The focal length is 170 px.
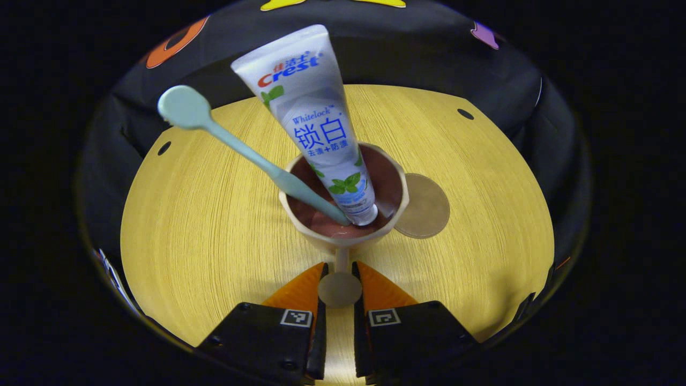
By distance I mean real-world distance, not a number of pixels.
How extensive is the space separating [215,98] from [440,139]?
569 mm

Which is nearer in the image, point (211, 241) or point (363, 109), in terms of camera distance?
point (211, 241)

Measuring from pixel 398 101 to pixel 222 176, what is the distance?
1.355ft

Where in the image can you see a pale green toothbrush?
(236, 144)

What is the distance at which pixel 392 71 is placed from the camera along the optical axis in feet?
1.08

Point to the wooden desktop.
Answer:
(215, 225)

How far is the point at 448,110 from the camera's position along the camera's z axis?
333 millimetres

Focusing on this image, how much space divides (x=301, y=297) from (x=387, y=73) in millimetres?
535

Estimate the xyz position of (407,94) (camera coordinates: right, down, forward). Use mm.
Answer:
(177, -313, 357)

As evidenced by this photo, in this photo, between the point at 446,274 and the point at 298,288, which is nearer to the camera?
the point at 298,288

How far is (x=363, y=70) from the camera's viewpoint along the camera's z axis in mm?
325

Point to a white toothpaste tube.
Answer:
(316, 123)

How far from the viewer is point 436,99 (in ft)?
1.18

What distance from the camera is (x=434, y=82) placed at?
1.195ft

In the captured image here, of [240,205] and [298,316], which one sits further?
[240,205]

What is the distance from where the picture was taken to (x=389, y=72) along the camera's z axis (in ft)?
1.08

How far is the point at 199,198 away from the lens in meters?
0.21

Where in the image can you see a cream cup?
[343, 236]

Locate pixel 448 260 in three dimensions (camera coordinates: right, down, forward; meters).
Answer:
(0.133, 0.090, 0.169)

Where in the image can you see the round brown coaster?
(426,206)

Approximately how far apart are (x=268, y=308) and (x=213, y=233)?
0.19m

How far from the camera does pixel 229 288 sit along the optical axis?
0.15 m
